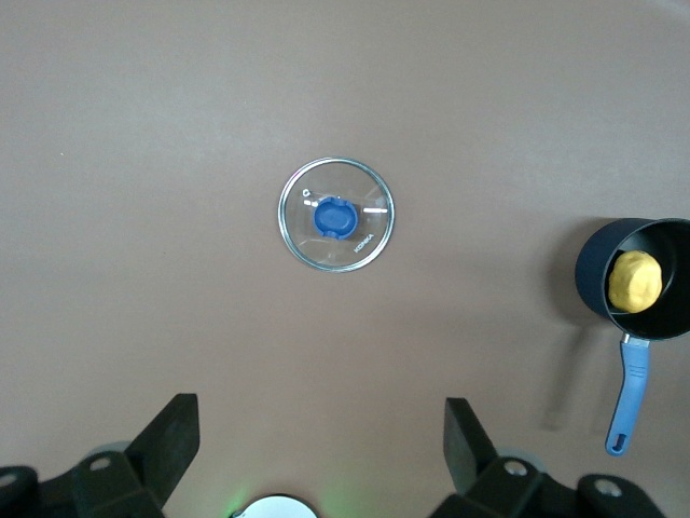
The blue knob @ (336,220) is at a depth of 572 millimeters.
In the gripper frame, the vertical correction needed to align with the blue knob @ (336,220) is 85 millimeters up.
